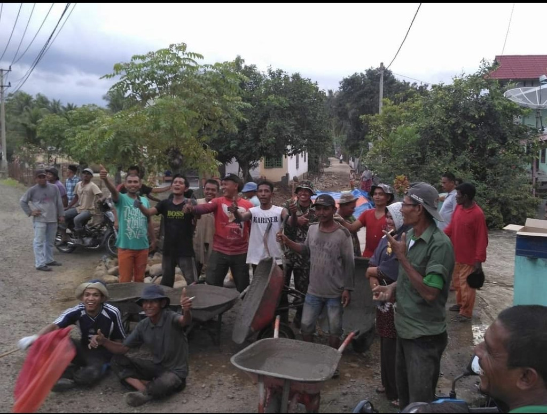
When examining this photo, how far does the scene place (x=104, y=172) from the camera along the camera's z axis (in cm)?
529

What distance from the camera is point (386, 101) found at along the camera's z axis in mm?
20844

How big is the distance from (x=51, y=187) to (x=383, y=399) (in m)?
6.77

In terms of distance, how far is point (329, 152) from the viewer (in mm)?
28891

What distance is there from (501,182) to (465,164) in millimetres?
1107

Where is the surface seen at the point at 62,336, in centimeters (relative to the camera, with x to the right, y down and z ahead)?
(-165, 101, 355)

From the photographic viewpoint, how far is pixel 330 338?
448 centimetres

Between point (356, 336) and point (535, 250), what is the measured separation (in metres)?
2.28

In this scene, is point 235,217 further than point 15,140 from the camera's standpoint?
No

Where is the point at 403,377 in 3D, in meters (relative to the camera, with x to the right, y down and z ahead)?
(0.99, 1.29, 3.46)

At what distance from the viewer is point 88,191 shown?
925cm

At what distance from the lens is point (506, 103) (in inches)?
522

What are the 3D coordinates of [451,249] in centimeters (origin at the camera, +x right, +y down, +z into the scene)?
(119, 28, 305)

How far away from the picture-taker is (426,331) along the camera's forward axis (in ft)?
10.2

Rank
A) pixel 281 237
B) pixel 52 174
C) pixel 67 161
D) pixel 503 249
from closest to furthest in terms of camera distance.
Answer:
pixel 281 237 → pixel 52 174 → pixel 503 249 → pixel 67 161

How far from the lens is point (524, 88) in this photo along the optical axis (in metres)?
13.4

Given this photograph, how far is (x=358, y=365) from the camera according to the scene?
188 inches

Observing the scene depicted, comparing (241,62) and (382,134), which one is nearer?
(241,62)

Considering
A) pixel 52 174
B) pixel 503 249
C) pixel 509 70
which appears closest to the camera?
pixel 52 174

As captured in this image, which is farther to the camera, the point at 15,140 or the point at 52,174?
the point at 15,140

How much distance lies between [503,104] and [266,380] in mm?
12851

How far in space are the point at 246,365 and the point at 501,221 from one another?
11.6m

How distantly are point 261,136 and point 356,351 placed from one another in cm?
1756
